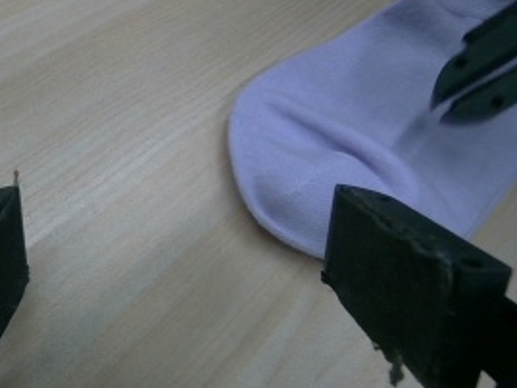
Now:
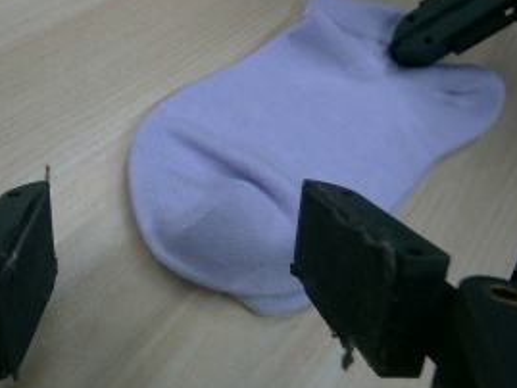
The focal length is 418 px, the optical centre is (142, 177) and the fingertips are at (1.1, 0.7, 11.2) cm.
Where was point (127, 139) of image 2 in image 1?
[226, 112]
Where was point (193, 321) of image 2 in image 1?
[299, 290]
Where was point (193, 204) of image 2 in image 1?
[296, 171]
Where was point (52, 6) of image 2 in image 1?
out of view
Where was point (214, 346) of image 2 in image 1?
[323, 314]
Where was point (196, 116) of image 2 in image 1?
[293, 90]
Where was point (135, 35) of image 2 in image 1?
[224, 13]
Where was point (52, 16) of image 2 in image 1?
out of view
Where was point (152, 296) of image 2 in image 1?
[258, 265]
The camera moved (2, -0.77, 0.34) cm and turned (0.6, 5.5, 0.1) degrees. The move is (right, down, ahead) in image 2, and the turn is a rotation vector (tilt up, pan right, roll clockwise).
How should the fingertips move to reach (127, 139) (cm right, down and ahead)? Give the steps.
Match in image 1: (226, 112)
Lens distortion: small
With the camera's turn undone = (226, 112) rotated by (-0.6, -5.5, -0.1) degrees = (185, 117)
Shift in x = 185 - 127 = 58 px
Pixels from centre = 185 - 142 = 43 px
Depth = (focal length * move right - pixels from centre * move ahead) / shift = (418 * 2 - 43 * 0.34) / 58 = (836 - 14.62) / 58 = 821.38 / 58 = 14.2 cm
Right of the camera = (x - centre x) * depth / focal length = (127 - 142) * 14.2 / 418 = -0.5 cm
Down from the camera = (y - centre y) * depth / focal length = (139 - 177) * 14.2 / 418 = -1.3 cm
From the fingertips = (right, down, depth) - fingertips = (-0.5, -1.3, 14.2) - (1.1, 0.7, 11.2) = (-1.6, -2.0, 3.0) cm
Would closing now pinch that exact spot? no
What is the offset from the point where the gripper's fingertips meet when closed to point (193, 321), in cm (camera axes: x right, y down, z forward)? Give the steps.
Match in image 1: (299, 290)
Lens distortion: small
With the camera's turn undone = (299, 290) rotated by (-0.6, -5.5, -0.1) degrees = (255, 291)
Shift in x = 255 - 193 = 62 px
Pixels from centre = 255 - 142 = 113 px
Depth = (focal length * move right - pixels from centre * move ahead) / shift = (418 * 2 - 113 * 0.34) / 62 = (836 - 38.42) / 62 = 797.58 / 62 = 12.9 cm
Right of the camera = (x - centre x) * depth / focal length = (193 - 142) * 12.9 / 418 = 1.6 cm
Down from the camera = (y - centre y) * depth / focal length = (321 - 177) * 12.9 / 418 = 4.4 cm
From the fingertips = (right, down, depth) - fingertips = (1.6, 4.4, 12.9) - (1.1, 0.7, 11.2) = (0.5, 3.7, 1.7) cm
Would closing now pinch that exact spot? no
